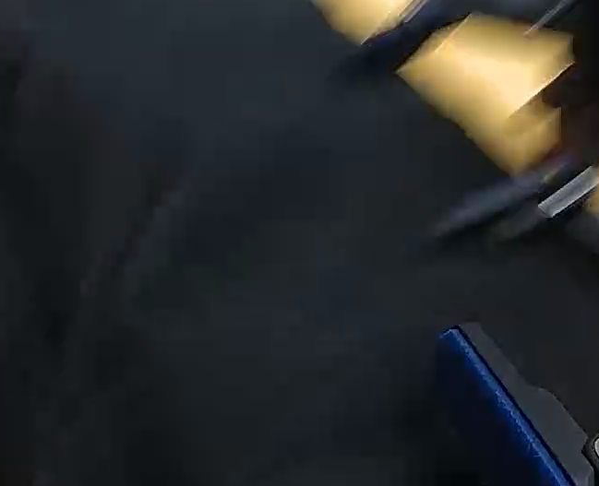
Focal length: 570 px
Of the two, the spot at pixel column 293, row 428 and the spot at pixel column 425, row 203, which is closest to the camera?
the spot at pixel column 293, row 428
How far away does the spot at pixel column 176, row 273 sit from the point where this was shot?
15.3 cm
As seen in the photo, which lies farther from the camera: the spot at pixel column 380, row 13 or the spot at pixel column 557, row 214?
the spot at pixel column 380, row 13
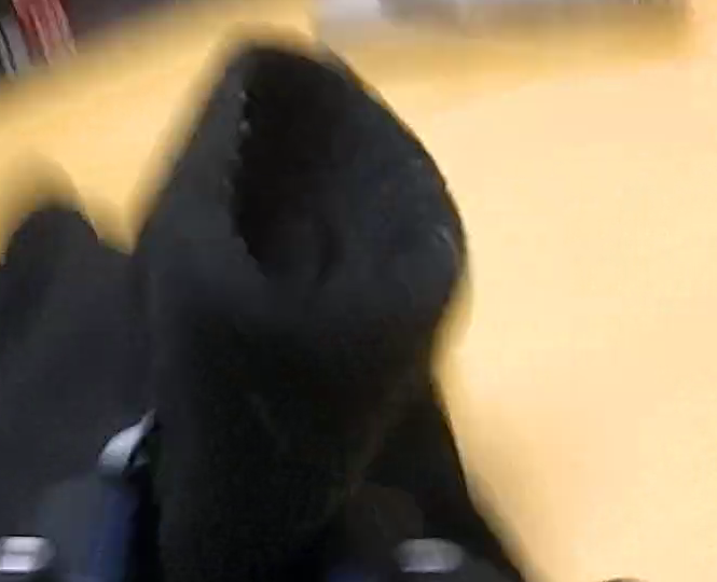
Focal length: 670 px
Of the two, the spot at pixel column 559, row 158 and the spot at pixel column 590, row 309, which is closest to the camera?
the spot at pixel column 590, row 309
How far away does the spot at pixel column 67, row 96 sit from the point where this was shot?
63.9 cm
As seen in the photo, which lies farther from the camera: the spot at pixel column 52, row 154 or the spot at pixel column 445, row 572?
the spot at pixel column 52, row 154
